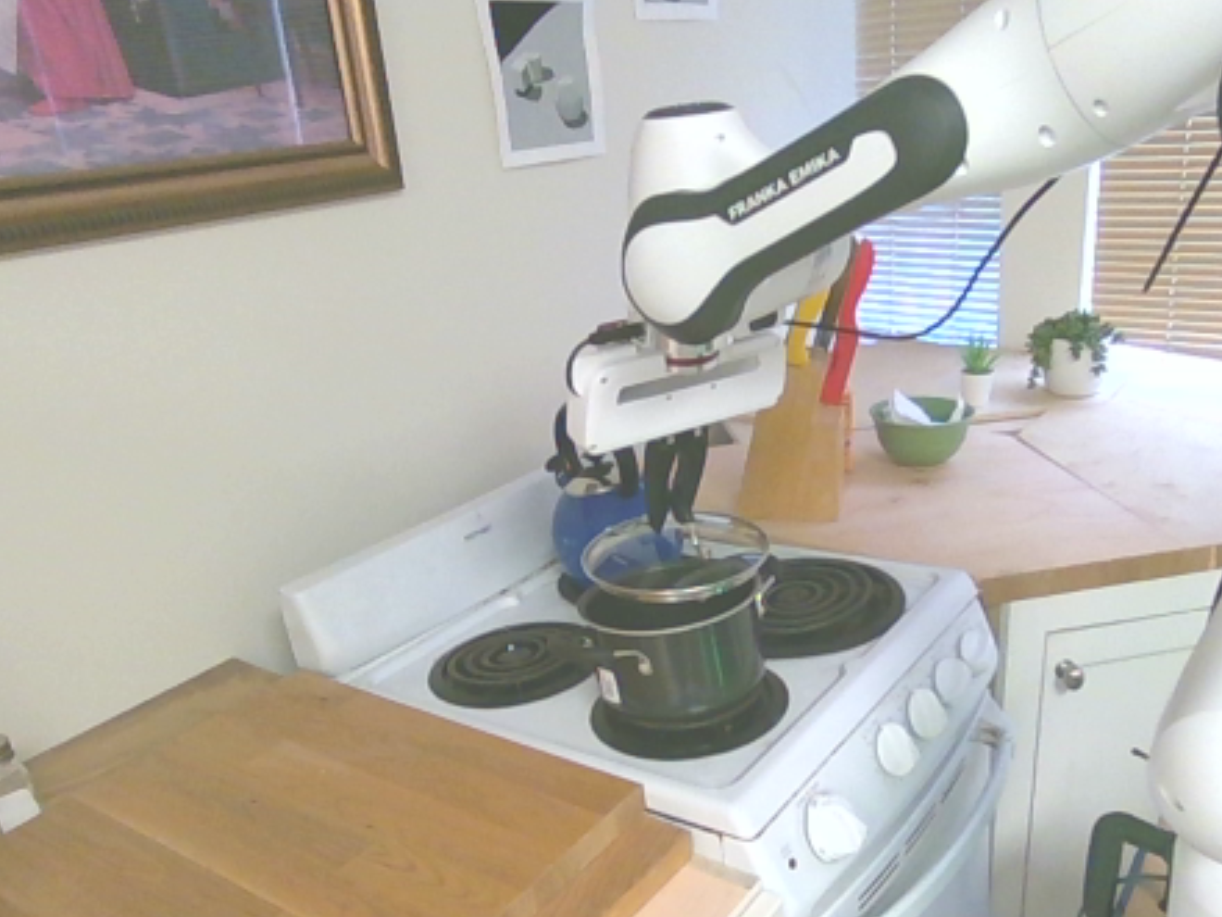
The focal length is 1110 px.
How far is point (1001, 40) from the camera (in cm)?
58.4
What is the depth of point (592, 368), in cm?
85.4
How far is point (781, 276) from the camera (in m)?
0.742
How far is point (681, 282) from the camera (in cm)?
70.6
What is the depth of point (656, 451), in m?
0.932
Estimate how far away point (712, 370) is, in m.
0.916
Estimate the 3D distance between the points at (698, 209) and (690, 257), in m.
0.029
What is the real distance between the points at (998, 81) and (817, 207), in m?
0.115
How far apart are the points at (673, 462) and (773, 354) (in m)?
0.124
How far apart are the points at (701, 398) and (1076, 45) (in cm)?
42.3
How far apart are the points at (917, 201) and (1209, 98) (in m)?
0.152
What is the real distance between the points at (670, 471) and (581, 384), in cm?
12.7
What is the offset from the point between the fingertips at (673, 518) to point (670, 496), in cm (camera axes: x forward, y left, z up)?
-3.0, 0.2, 1.8
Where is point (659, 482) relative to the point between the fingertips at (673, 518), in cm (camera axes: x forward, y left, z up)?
-3.5, 1.2, 3.0
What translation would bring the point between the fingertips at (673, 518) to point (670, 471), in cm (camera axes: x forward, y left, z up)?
-4.4, 0.2, 3.8
